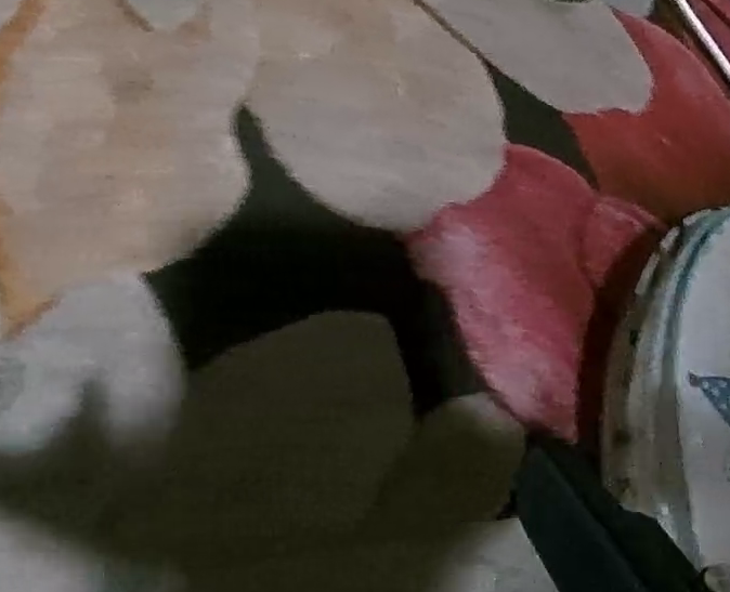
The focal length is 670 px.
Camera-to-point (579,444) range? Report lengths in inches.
about 9in

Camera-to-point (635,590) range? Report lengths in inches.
about 3in

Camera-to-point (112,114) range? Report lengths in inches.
about 8in

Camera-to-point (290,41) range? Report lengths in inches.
about 10in

